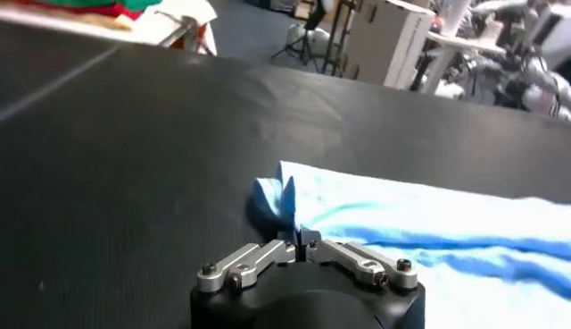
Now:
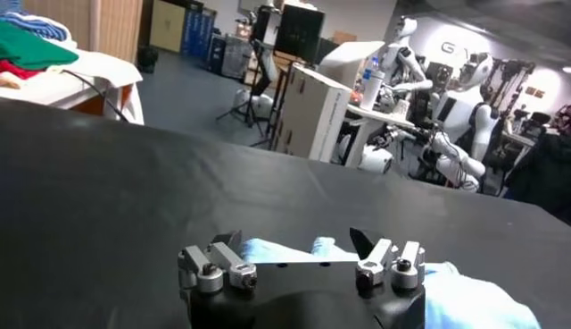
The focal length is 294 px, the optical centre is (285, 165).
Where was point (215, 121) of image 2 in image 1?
[271, 59]
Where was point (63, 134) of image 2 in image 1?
[186, 71]
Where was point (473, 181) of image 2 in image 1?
[567, 115]
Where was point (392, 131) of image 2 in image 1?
[469, 61]
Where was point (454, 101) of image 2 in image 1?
[558, 18]
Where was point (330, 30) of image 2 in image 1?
out of view
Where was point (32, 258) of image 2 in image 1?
[217, 176]
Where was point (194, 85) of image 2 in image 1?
[245, 22]
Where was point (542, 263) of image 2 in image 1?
out of view
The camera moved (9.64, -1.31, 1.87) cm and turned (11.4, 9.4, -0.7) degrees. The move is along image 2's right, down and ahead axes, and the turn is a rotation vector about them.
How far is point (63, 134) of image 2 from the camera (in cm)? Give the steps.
Match in image 1: (186, 71)
Lens distortion: small
With the camera's turn undone = (186, 71) rotated by (-11.4, -9.4, 0.7) degrees = (135, 127)
Parallax in x = 135 - 63 = 72 px
Pixels from centre = 135 - 285 = -150 px
Depth = (focal length * move right - pixels from centre * move ahead) / parallax = (294 * 9.64 - (-150) * 1.87) / 72 = (2834.16 - (-280.5)) / 72 = 3114.66 / 72 = 43.3 cm
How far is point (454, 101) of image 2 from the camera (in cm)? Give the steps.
Match in image 1: (558, 18)
Lens distortion: small
With the camera's turn undone = (558, 18) rotated by (-11.4, -9.4, 0.7) degrees = (467, 100)
Parallax in x = 467 - 454 = 13 px
Pixels from centre = 467 - 285 = 182 px
Depth = (focal length * move right - pixels from centre * move ahead) / parallax = (294 * 9.64 - 182 * 1.87) / 13 = (2834.16 - 340.34) / 13 = 2493.82 / 13 = 191.8 cm
